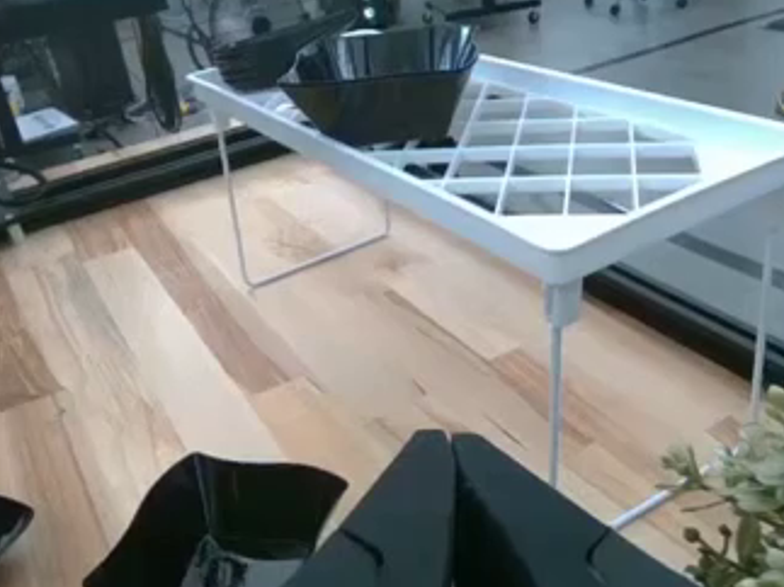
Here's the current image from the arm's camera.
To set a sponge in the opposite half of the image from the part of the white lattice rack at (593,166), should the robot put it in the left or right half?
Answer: Left
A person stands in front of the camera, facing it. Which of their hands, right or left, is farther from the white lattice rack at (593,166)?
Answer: Right
